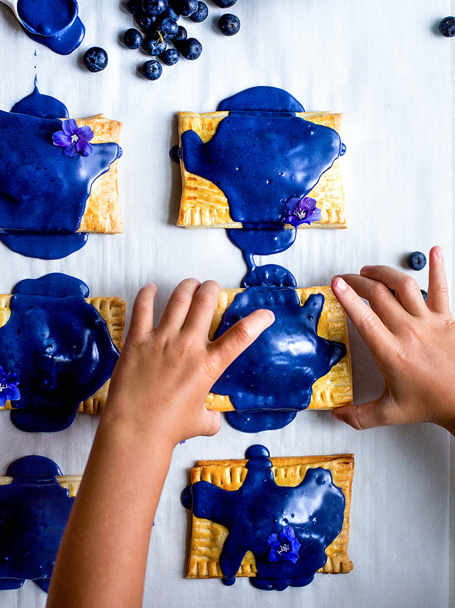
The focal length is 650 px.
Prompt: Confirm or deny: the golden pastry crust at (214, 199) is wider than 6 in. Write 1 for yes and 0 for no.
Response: 0

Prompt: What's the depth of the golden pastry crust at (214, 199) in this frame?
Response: 17.8 in

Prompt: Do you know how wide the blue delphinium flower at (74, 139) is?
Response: 1.1 in

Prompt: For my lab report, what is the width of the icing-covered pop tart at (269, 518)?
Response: 4.3 in

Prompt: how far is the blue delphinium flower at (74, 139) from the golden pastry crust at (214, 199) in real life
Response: 4.1 in

